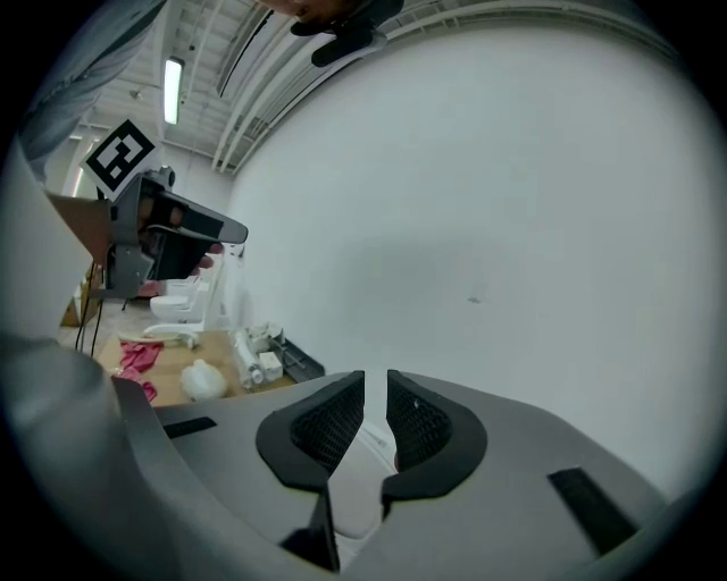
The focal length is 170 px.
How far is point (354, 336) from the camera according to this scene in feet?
1.595

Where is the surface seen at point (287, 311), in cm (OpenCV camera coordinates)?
(-36.3, 9.5, 72.3)

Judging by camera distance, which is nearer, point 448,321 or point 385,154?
point 448,321

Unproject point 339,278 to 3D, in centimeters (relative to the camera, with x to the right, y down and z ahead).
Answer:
(-9.6, -3.7, 54.4)

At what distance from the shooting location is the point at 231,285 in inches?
54.49

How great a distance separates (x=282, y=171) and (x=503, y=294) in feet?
4.406

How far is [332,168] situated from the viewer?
63.4 cm

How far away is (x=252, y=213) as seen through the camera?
119.6 cm

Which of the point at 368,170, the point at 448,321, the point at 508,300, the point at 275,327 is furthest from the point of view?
the point at 275,327

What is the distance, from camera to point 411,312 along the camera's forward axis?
39.1 cm

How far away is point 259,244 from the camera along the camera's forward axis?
3.320 feet

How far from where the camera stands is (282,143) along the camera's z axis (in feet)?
3.526

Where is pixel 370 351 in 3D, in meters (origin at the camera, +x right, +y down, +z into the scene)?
(0.005, 0.165, 0.449)

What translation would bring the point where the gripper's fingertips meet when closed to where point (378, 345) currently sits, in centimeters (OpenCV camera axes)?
(3.3, 9.2, 32.9)

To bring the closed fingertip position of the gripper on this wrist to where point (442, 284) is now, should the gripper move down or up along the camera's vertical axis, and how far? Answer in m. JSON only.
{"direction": "up", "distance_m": 0.066}

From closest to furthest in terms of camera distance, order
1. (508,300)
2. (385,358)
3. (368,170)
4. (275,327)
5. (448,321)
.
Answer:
1. (508,300)
2. (448,321)
3. (385,358)
4. (368,170)
5. (275,327)

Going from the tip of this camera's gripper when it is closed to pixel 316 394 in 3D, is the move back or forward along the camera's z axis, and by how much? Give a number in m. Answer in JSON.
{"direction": "back", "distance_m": 0.028}

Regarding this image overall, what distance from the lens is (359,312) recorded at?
0.483 m

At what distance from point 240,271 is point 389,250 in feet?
4.506

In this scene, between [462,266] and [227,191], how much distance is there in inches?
140.36

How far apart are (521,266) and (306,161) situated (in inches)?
41.29

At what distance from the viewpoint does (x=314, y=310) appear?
2.007 ft

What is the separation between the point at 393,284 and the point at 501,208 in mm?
302

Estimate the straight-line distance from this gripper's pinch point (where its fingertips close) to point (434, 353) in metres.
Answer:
0.297

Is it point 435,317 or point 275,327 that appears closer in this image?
point 435,317

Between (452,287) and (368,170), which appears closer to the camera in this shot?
(452,287)

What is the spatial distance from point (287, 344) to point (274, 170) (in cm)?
124.6
